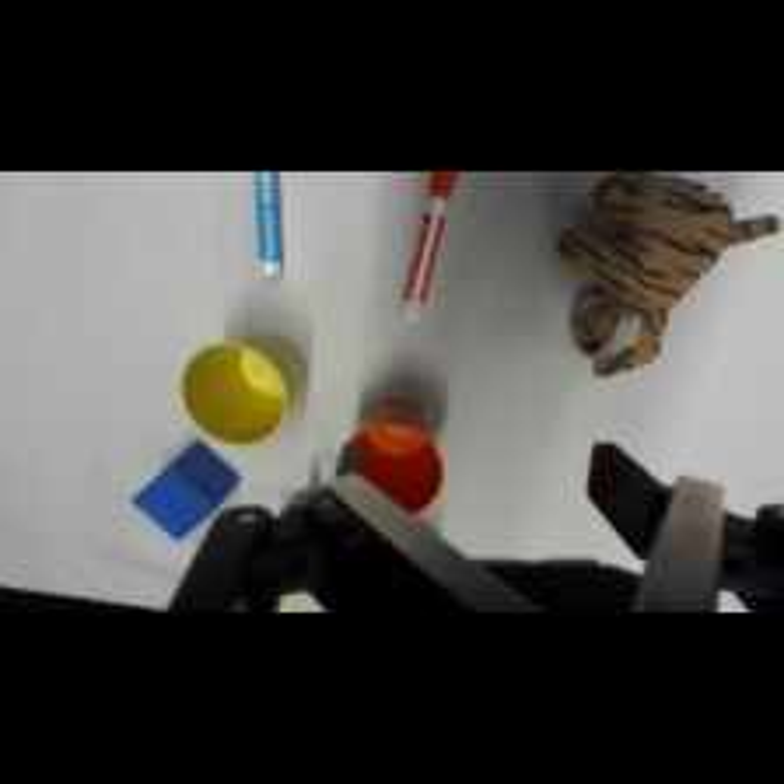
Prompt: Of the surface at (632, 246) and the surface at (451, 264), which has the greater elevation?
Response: The surface at (632, 246).

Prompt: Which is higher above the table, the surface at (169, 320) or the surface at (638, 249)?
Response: The surface at (638, 249).

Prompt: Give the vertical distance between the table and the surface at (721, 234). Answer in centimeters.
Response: About 6.4cm.

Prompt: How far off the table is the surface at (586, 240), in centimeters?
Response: About 4.3cm.

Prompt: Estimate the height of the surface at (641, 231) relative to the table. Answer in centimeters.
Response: About 5.9cm.

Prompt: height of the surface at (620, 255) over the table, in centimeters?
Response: About 5.3cm.

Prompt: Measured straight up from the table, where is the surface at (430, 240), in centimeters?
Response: About 1.6cm.

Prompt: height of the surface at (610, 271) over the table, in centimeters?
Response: About 5.0cm.

